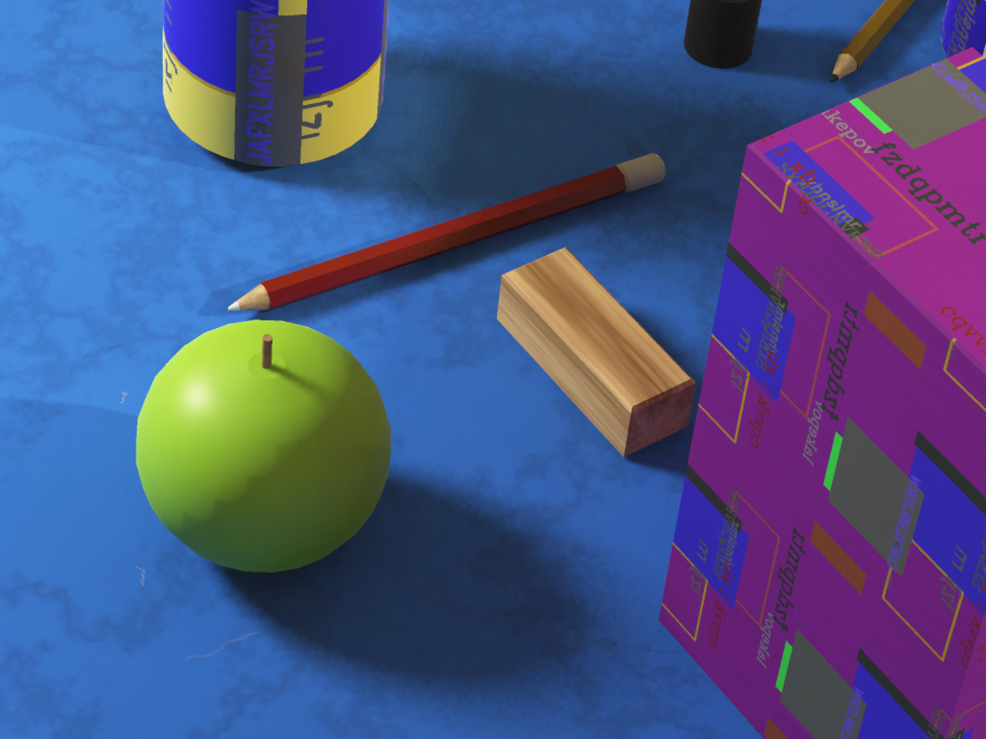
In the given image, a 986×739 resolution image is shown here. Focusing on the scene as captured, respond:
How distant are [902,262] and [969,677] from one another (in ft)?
0.329

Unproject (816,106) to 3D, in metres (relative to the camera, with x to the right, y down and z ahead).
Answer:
(0.100, -0.082, 0.944)

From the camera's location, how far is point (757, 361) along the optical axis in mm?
707

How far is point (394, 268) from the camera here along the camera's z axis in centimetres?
87.9

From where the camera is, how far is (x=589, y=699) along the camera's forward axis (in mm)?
781

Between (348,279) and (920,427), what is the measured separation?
9.89 inches

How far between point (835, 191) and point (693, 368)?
0.202 meters

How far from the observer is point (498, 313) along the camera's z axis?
867 millimetres

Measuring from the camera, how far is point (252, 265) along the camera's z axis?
87.8 cm

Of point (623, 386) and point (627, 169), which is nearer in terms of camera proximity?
point (623, 386)

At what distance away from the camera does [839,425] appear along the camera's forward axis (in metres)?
0.688

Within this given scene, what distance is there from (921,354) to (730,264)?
6.7cm

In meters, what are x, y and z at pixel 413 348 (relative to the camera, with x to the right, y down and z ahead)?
(-0.022, -0.006, 0.860)

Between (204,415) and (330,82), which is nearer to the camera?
(204,415)

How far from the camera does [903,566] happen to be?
68.8 centimetres

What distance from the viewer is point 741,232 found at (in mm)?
691

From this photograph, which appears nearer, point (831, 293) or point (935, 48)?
point (831, 293)

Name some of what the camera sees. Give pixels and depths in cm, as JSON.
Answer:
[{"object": "cap", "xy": [721, 32], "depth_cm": 94.2}]
